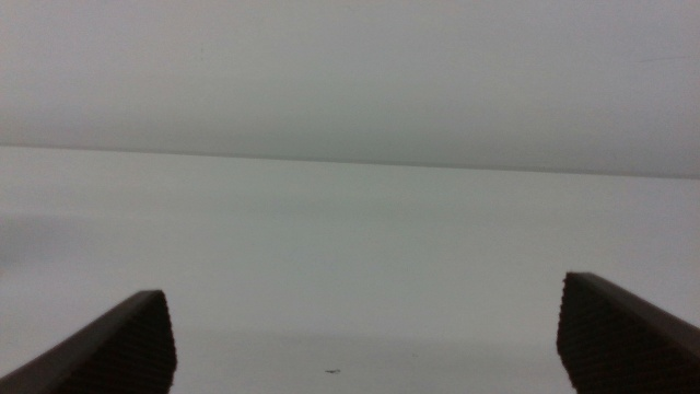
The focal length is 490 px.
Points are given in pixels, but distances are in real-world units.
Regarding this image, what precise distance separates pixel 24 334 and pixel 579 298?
0.354 m

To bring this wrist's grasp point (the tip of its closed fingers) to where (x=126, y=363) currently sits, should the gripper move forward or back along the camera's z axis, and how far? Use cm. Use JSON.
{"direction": "back", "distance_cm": 2.1}

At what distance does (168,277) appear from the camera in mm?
387

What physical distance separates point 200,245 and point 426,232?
204mm

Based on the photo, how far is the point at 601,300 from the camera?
0.101 meters

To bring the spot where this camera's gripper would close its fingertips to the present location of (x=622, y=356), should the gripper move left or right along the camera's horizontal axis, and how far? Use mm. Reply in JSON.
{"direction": "right", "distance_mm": 46}

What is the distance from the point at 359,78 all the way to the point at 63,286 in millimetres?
392

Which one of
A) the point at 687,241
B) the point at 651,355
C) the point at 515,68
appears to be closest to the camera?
the point at 651,355

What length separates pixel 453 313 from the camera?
0.363m

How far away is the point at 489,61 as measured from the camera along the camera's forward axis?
0.593 metres

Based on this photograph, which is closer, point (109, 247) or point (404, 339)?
point (404, 339)

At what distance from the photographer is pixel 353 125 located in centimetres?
63.8

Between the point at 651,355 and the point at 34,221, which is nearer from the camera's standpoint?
the point at 651,355

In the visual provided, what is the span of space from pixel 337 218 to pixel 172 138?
30.2 cm

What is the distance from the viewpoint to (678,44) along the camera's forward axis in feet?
1.877

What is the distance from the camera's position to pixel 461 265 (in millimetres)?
417

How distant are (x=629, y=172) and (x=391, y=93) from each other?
0.329 meters

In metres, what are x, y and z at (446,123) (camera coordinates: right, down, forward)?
(0.133, -0.097, 0.631)

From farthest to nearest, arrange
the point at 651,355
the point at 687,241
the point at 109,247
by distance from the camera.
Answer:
the point at 687,241 → the point at 109,247 → the point at 651,355

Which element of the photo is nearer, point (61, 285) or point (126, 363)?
point (126, 363)

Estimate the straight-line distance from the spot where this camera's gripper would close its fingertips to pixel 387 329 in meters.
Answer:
0.235

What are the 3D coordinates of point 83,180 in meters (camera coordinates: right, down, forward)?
(-0.277, -0.021, 0.532)

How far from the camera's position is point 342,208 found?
49.7 cm

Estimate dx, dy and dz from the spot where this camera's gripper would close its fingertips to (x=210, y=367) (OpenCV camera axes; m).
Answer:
(-0.090, 0.073, 0.191)

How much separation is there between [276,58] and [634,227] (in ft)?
1.422

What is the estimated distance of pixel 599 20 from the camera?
56.5 cm

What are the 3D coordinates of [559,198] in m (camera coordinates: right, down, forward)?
(0.231, -0.001, 0.530)
